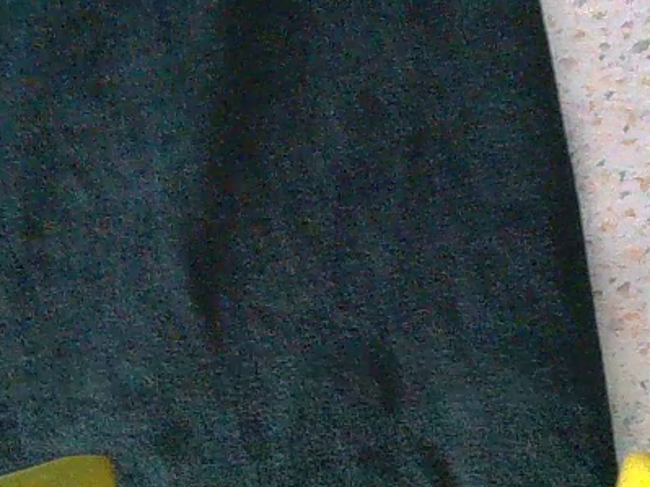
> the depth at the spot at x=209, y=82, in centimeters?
17 cm.
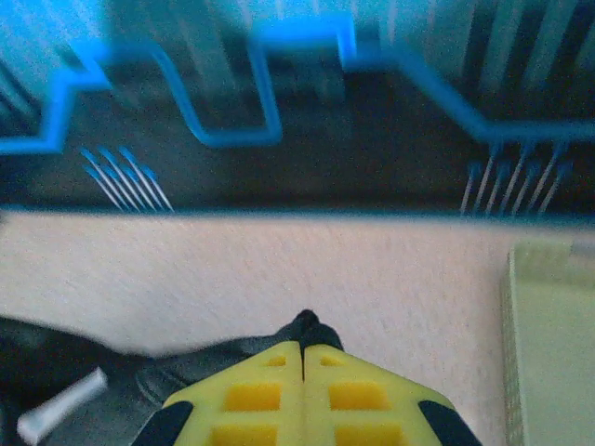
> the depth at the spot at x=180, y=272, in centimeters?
57 cm.
